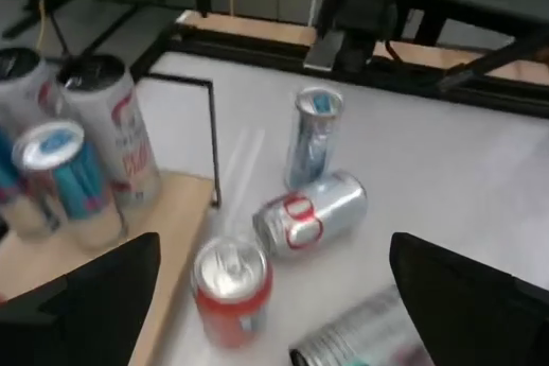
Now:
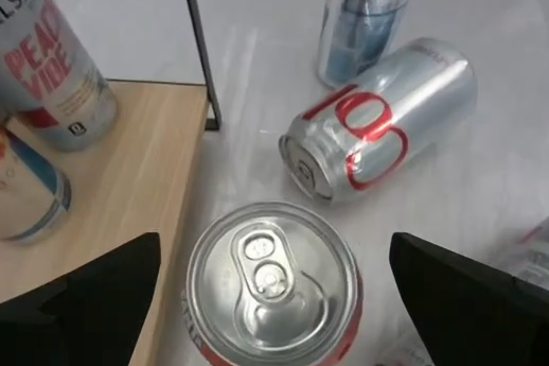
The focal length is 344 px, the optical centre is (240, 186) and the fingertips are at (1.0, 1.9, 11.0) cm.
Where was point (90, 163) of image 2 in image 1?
[140, 215]
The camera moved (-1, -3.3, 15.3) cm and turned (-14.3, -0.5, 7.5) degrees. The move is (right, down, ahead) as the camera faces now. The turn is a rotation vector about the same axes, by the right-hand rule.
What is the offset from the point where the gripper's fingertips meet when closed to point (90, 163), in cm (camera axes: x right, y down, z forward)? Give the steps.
Match in image 1: (140, 215)
Lens distortion: small
Without the rotation = (140, 215) rotated by (14.3, 0.5, -7.5) degrees = (142, 142)
Disparity in x = 142 − 90 = 52 px
Pixels from centre = 142 − 240 = -98 px
Depth = (focal length × move right − pixels from centre × move ahead) / disparity = (344 × (-1) − (-98) × 15.3) / 52 = (-344 − (-1499.4)) / 52 = 1155.4 / 52 = 22.2 cm
Right of the camera = (x − centre x) × depth / focal length = (90 − 240) × 22.2 / 344 = -9.7 cm
Down from the camera = (y − centre y) × depth / focal length = (163 − 186) × 22.2 / 344 = -1.5 cm
From the fingertips = (right, down, depth) − fingertips = (-9.7, -1.5, 22.2) − (1.0, 1.9, 11.0) = (-10.7, -3.4, 11.2) cm
Between the fingers? no
